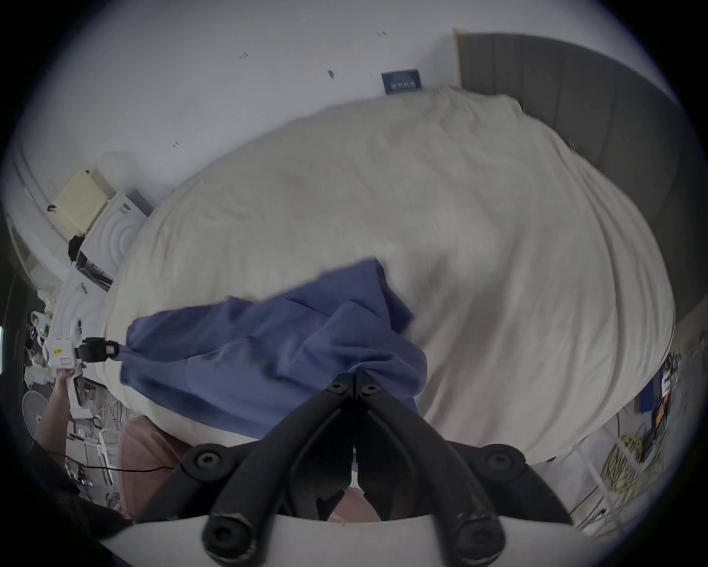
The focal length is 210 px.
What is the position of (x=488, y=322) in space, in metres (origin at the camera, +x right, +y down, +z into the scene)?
(0.128, 0.037, 0.172)

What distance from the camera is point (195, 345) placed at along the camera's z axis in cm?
25.3

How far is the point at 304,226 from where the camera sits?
0.989ft

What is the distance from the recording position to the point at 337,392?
0.086 meters

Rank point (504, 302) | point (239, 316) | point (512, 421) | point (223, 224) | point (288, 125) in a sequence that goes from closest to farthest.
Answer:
point (512, 421) → point (504, 302) → point (239, 316) → point (223, 224) → point (288, 125)

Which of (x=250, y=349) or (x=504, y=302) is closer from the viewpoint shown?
(x=504, y=302)

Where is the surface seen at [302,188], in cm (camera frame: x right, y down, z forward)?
(-9.7, -18.0, 36.0)

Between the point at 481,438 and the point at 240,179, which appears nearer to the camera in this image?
the point at 481,438

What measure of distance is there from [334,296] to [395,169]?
0.781 ft

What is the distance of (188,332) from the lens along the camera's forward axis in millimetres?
275

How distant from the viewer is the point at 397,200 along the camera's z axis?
274mm

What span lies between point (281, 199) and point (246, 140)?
0.906 m

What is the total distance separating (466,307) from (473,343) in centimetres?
3.6

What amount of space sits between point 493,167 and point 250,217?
0.447 meters

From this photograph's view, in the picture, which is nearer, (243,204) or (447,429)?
(447,429)

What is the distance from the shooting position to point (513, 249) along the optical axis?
0.194 metres

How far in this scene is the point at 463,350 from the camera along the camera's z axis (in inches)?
6.62

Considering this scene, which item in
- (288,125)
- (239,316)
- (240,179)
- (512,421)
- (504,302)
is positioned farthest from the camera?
(288,125)

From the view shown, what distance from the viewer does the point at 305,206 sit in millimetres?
325

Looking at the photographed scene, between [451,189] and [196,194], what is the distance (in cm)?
85.0

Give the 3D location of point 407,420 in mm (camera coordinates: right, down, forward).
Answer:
(19, 50, 64)

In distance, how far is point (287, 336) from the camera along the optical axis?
8.40 inches

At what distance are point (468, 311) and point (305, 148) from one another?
54.4 cm
